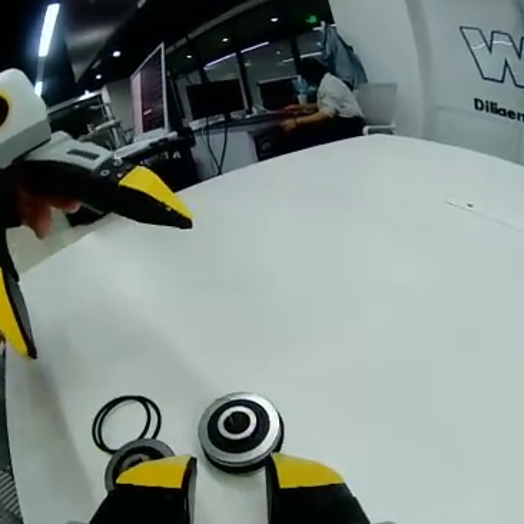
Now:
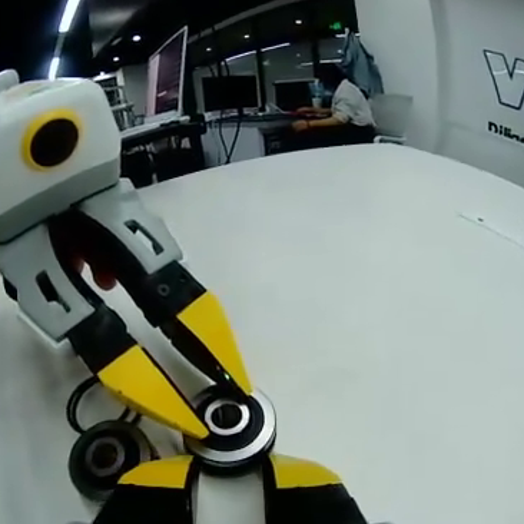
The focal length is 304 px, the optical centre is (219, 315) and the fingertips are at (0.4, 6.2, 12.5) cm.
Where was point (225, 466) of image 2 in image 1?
[231, 466]
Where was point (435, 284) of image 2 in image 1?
[427, 277]
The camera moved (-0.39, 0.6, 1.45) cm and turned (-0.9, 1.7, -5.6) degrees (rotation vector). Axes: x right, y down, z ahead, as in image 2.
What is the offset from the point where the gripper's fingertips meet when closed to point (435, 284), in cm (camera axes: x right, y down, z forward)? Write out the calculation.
Match in image 1: (427, 277)
Lens distortion: too large to triangulate
Depth ≈ 20.7 cm
Right of the camera ≈ 18.1 cm
Down from the camera ≈ -2.6 cm
From the fingertips = (right, down, depth) - fingertips = (18.1, -2.6, 20.7) - (0.4, 6.2, 12.5) = (17.7, -8.8, 8.2) cm
Between the fingers? no
